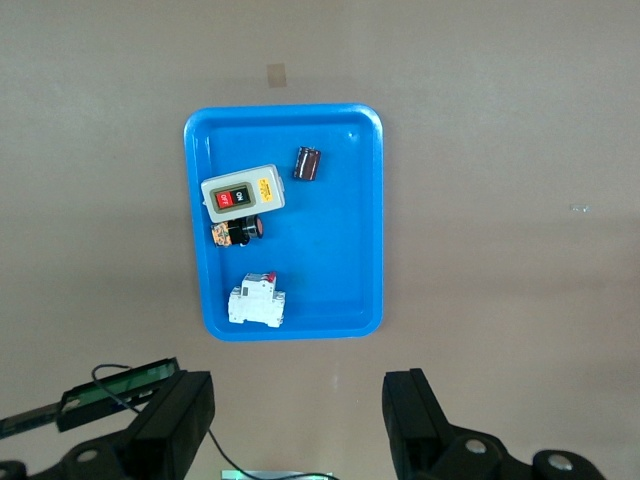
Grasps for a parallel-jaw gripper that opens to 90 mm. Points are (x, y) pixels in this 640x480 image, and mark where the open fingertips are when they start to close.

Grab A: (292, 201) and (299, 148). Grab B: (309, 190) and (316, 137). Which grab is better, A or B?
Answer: B

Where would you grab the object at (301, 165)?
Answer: [[290, 160], [325, 166]]

